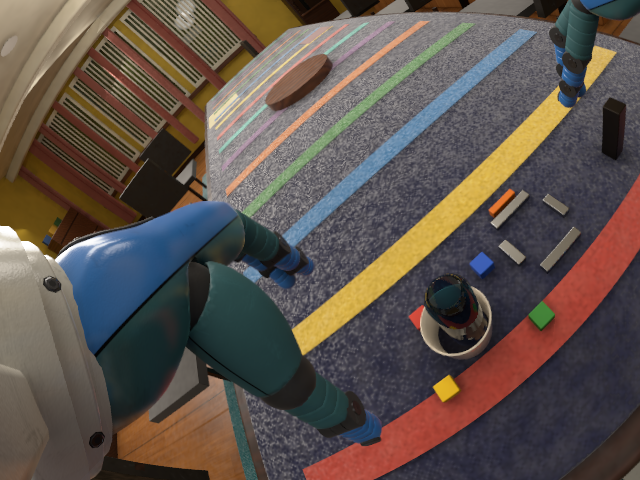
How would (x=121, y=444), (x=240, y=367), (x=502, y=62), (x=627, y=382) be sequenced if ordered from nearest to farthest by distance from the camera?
(x=240, y=367) < (x=627, y=382) < (x=502, y=62) < (x=121, y=444)

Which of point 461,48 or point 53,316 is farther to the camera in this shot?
point 461,48

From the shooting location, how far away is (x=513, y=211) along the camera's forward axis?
1.462ft

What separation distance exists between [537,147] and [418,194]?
0.273m

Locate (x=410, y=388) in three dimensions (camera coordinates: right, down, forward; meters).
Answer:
(0.139, 0.228, 0.418)

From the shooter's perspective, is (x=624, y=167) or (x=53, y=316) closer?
(x=53, y=316)

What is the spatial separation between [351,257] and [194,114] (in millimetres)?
4988

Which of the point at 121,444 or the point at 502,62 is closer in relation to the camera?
the point at 502,62

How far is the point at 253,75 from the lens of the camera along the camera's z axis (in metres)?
2.394

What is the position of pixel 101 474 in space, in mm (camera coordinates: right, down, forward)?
(-676, 726, 570)

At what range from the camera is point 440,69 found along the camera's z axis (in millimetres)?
794

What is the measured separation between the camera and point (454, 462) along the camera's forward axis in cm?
31.4

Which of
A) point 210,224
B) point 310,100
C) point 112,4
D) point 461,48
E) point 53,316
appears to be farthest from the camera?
point 112,4

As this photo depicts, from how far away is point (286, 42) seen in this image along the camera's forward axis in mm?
2496

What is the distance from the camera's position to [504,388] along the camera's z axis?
1.080 feet

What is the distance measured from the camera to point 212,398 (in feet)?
5.687

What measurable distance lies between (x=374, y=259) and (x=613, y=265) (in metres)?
0.437

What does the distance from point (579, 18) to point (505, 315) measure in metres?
0.401

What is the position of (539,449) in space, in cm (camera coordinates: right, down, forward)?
(28.2, 26.9, 25.4)

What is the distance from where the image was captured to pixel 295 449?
46.6 cm

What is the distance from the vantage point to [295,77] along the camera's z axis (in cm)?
139.6

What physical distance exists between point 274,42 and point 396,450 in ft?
12.037

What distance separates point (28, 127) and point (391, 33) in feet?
18.418
